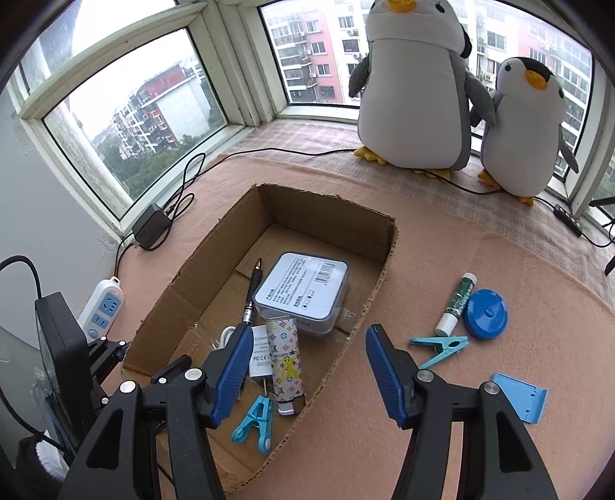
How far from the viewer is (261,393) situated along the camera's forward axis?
18.9cm

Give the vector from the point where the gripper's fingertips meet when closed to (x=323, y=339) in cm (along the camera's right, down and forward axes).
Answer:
(1.2, 2.9, 8.0)

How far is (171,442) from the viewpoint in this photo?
0.140ft

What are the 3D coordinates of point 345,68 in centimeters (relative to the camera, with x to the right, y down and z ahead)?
(7.4, -40.1, 34.9)

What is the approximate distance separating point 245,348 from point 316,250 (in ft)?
0.573

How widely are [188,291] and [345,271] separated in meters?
0.161

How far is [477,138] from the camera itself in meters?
0.302

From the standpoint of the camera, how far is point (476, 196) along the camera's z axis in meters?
0.266

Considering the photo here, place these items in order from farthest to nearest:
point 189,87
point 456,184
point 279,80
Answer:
point 279,80, point 189,87, point 456,184

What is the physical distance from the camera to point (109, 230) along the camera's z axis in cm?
33.2

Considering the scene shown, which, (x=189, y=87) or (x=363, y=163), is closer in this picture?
(x=363, y=163)

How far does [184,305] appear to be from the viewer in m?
0.227

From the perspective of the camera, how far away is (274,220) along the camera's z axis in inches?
11.53

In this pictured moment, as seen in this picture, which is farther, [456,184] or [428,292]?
[456,184]

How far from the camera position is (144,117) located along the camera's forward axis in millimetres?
330

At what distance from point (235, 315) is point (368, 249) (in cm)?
15.6

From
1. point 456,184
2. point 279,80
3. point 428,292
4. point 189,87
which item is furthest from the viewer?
point 279,80

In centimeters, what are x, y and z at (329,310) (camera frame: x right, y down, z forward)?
(1.6, 3.2, 17.8)

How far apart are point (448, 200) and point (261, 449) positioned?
0.350 meters

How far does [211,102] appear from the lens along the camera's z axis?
43.4 cm

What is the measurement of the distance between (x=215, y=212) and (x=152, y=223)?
0.118 meters

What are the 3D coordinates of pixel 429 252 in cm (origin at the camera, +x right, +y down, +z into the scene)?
(13.3, -1.7, 23.7)

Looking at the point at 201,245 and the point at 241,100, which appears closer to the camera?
the point at 201,245

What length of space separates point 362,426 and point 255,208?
251mm

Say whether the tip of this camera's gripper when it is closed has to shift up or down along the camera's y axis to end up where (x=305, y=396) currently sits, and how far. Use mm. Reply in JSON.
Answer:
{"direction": "down", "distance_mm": 75}

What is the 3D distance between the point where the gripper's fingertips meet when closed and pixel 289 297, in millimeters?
66

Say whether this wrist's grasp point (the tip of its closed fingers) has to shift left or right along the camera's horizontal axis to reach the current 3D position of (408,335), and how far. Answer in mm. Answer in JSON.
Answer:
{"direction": "right", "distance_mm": 90}
